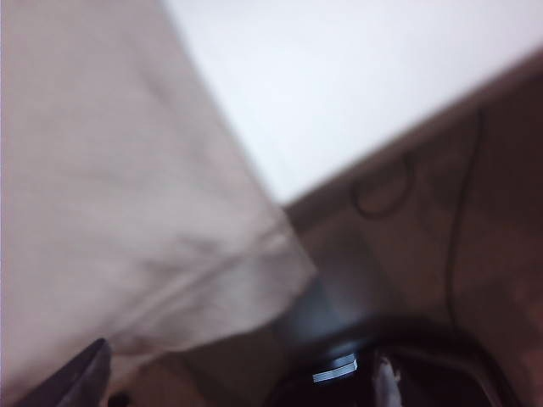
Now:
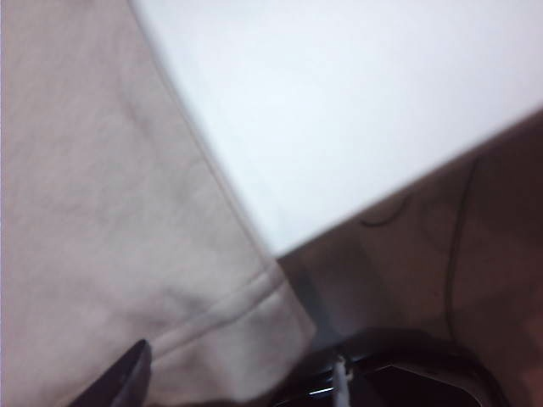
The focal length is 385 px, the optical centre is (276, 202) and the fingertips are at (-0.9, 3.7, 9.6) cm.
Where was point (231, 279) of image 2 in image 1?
[240, 222]
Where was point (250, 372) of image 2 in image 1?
[254, 304]
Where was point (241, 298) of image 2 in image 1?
[251, 239]
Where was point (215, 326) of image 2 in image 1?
[228, 266]
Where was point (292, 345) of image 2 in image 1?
[294, 280]
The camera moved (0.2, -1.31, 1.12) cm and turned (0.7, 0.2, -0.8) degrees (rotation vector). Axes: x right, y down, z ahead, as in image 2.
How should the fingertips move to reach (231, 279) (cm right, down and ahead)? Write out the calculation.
In image 1: (240, 222)
Lens distortion: small
Without the rotation = (240, 222) rotated by (-0.7, -0.2, 0.8) degrees = (238, 226)
Shift in y = 226 - 279 = -53 px
Pixels from centre = 226 - 202 = 24 px
Depth = (focal length * move down - pixels from centre * move ahead) / shift = (385 * (-1.31) - 24 * 1.12) / (-53) = (-504.35 - 26.88) / (-53) = -531.23 / (-53) = 10.0 cm
Right of the camera = (x - centre x) * depth / focal length = (231 - 276) * 10.0 / 385 = -1.2 cm
Down from the camera = (y - centre y) * depth / focal length = (279 - 202) * 10.0 / 385 = 2.0 cm
From the fingertips = (right, down, depth) - fingertips = (-1.2, 2.0, 10.0) - (-0.9, 3.7, 9.6) = (-0.3, -1.7, 0.4) cm
If I closed now, would that point be between the fingertips? maybe
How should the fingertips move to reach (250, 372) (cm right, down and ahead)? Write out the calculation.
In image 1: (254, 304)
Lens distortion: small
Without the rotation = (254, 304) rotated by (-0.7, -0.2, 0.8) degrees = (251, 309)
Shift in y = 309 - 372 = -63 px
Pixels from centre = 309 - 202 = 107 px
Depth = (focal length * move down - pixels from centre * move ahead) / shift = (385 * (-1.31) - 107 * 1.12) / (-63) = (-504.35 - 119.84) / (-63) = -624.19 / (-63) = 9.9 cm
Right of the camera = (x - centre x) * depth / focal length = (250 - 276) * 9.9 / 385 = -0.7 cm
Down from the camera = (y - centre y) * depth / focal length = (372 - 202) * 9.9 / 385 = 4.4 cm
From the fingertips = (right, down, depth) - fingertips = (-0.7, 4.4, 9.9) - (-0.9, 3.7, 9.6) = (0.2, 0.7, 0.3) cm
If I closed now, would that point be between the fingertips? yes
